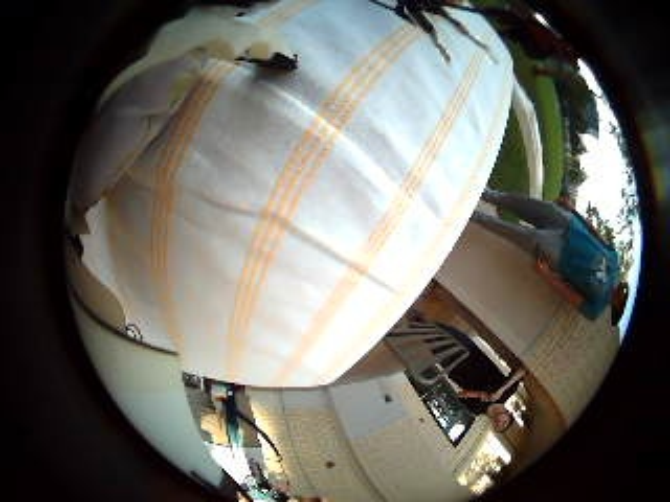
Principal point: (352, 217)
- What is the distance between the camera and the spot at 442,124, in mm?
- The depth is 89 millimetres.
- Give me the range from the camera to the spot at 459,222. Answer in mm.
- I'd estimate 139 millimetres.
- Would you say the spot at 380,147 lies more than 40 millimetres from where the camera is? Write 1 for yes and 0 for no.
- 1
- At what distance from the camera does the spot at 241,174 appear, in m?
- Depth: 0.062 metres.
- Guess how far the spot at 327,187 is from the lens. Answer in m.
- 0.081 metres from the camera.
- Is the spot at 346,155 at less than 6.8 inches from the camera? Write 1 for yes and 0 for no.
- 1
